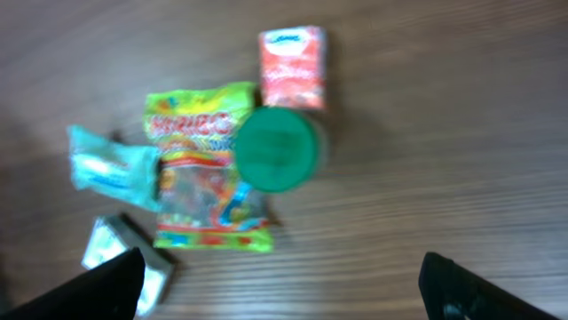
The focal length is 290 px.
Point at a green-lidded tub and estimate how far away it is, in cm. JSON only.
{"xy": [277, 148], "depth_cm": 21.3}
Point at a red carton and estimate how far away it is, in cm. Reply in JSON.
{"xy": [292, 66], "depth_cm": 25.8}
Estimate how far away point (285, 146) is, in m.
0.211
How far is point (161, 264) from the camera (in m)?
0.344
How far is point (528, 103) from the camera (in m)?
0.237
